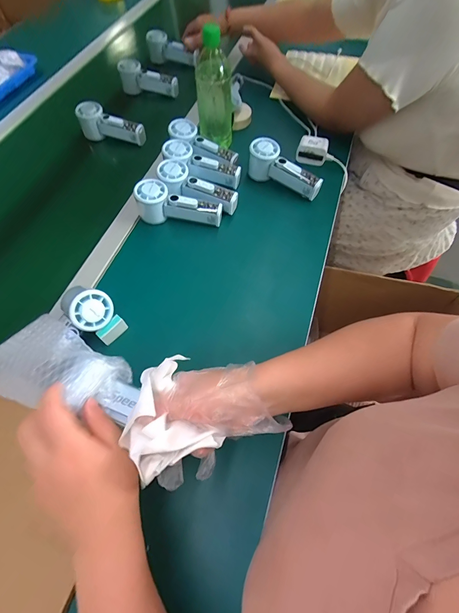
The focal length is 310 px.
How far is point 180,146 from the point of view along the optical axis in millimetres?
579

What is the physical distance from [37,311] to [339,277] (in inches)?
30.68

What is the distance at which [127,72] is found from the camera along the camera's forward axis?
761 millimetres

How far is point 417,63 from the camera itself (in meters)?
0.394

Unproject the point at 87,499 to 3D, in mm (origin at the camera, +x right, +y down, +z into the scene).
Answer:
(-117, 158, 251)

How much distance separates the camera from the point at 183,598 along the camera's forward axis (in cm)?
30.6

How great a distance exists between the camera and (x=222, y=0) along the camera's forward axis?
168.1 centimetres

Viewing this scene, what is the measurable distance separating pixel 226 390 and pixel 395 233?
72.4 centimetres

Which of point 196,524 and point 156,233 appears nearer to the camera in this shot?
point 196,524

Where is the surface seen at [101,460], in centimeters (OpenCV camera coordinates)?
(-11.0, 13.2, 26.3)

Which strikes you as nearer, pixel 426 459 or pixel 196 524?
pixel 426 459

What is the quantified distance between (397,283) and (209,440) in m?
0.779

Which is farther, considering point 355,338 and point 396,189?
point 396,189

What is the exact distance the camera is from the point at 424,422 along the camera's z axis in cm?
23.3

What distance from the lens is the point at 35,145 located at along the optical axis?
2.295ft

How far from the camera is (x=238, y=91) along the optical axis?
2.245ft

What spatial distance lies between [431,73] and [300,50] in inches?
22.29

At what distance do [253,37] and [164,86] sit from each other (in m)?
0.245

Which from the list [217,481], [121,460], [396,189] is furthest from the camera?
[396,189]

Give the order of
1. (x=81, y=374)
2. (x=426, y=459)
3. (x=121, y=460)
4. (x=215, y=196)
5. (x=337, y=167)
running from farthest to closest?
(x=337, y=167), (x=215, y=196), (x=81, y=374), (x=121, y=460), (x=426, y=459)

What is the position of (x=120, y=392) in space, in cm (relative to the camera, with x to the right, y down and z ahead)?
(-11.5, 9.1, 32.3)

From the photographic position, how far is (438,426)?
0.221 m

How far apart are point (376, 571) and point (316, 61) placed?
1026mm
